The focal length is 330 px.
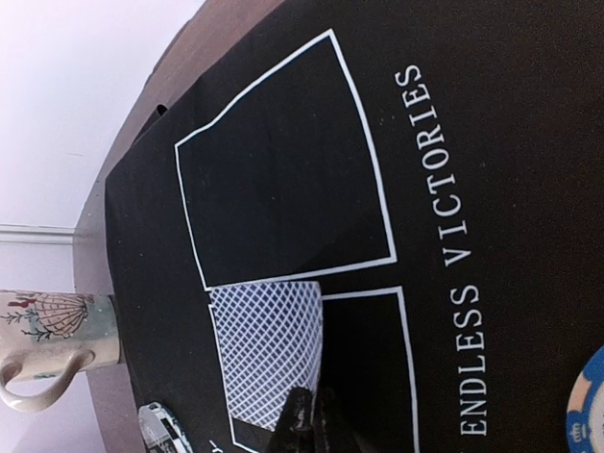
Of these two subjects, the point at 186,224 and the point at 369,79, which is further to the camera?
the point at 186,224

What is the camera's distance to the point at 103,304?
274mm

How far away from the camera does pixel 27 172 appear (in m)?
0.331

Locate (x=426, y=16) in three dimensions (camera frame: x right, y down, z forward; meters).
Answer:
(0.034, -0.057, 0.072)

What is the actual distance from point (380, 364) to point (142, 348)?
17.8 centimetres

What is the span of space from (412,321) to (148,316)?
166 millimetres

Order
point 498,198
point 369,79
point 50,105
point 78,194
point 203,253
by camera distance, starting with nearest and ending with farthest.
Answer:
point 498,198 < point 369,79 < point 203,253 < point 50,105 < point 78,194

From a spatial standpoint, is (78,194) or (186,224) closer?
(186,224)

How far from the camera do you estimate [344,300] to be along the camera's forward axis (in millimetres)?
92

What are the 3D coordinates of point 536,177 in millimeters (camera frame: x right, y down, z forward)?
(50, -11, 57)

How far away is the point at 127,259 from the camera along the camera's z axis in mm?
203

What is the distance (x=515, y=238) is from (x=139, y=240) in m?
0.194

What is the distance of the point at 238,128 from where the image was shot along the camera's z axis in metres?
0.121

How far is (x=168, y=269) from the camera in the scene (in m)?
0.161

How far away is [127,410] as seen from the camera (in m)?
0.268

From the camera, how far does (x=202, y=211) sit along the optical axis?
0.450 ft

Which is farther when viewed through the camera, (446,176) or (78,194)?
(78,194)

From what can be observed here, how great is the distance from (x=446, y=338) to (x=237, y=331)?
0.080 meters

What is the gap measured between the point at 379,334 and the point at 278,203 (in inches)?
2.06

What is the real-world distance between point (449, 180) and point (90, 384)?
0.588 metres

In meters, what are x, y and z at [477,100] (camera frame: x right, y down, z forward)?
(0.041, -0.030, 0.065)

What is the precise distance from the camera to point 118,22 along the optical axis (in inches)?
7.33

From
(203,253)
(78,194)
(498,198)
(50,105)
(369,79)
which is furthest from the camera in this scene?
(78,194)
